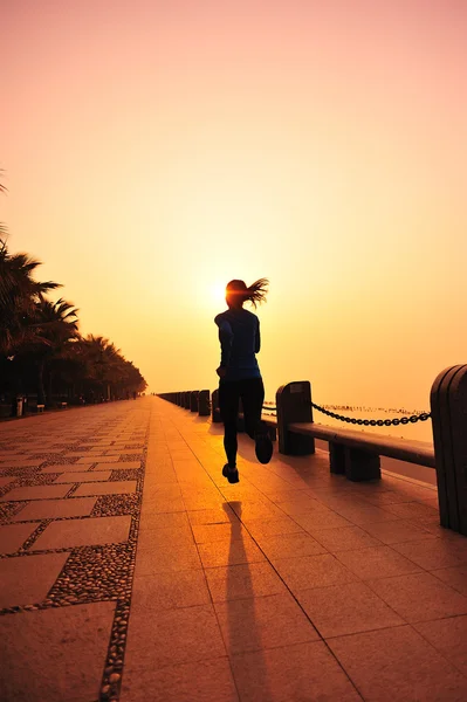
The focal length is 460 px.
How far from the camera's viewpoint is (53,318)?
36.3 meters

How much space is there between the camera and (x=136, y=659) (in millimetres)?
1882

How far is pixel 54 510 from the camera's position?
4.42 m

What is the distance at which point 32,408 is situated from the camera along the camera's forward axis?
31281 millimetres

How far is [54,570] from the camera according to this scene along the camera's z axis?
9.48 feet

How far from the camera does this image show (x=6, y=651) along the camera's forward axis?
1.96 metres

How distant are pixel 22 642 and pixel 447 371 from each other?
3170 millimetres

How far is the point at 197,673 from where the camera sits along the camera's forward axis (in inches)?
70.1

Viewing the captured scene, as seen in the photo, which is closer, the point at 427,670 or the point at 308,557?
the point at 427,670

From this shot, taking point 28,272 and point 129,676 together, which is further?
point 28,272

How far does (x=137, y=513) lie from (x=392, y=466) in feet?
11.7

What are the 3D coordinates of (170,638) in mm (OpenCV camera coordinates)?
(-282, 1283, 2041)

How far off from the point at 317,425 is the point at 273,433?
2989mm

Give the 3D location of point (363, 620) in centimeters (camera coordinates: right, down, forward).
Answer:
(61, 126, 214)

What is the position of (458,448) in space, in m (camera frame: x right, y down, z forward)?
(1.61, 0.70, 3.28)

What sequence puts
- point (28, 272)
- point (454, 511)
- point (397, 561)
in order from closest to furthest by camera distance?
point (397, 561), point (454, 511), point (28, 272)

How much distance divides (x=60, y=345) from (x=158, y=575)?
1379 inches

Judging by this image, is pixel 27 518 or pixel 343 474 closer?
pixel 27 518

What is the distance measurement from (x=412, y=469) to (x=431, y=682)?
4.58 metres

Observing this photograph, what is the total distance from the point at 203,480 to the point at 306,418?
7.02 feet

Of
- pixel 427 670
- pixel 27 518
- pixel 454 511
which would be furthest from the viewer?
pixel 27 518

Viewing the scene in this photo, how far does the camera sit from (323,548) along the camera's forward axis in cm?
312

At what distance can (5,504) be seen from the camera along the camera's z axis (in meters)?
4.72
